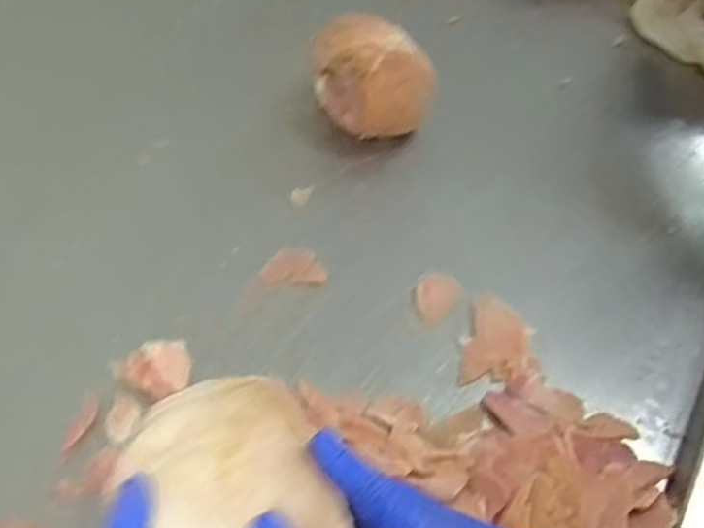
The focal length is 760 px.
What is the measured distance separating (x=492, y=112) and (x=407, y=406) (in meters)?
0.34

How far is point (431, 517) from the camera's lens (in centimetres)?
38.9

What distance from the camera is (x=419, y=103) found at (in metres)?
0.77

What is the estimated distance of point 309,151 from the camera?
783mm

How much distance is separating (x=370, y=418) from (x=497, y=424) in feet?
0.33

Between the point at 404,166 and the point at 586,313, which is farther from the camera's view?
the point at 404,166

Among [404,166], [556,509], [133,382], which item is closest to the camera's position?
[556,509]

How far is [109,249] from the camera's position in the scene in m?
0.74

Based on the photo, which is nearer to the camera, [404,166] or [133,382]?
[133,382]

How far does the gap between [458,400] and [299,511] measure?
298 millimetres

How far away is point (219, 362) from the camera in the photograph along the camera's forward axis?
2.133ft

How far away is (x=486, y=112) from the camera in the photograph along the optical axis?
0.80 meters

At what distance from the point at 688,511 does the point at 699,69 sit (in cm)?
52.9

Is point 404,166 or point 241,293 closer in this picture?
point 241,293

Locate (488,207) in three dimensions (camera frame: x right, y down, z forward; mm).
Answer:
(130, -54, 731)

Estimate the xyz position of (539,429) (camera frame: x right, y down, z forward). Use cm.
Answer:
(14.5, 12.8, 60.0)

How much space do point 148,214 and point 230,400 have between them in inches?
15.74

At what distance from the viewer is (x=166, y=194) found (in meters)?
0.76

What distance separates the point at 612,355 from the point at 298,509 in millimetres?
397

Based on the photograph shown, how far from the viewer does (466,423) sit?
0.60 meters

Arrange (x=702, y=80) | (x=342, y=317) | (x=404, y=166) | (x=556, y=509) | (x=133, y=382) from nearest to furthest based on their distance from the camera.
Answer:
(x=556, y=509)
(x=133, y=382)
(x=342, y=317)
(x=404, y=166)
(x=702, y=80)

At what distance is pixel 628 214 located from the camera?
0.75 meters

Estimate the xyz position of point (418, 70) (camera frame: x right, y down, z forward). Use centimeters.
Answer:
(6.5, -19.0, 75.0)
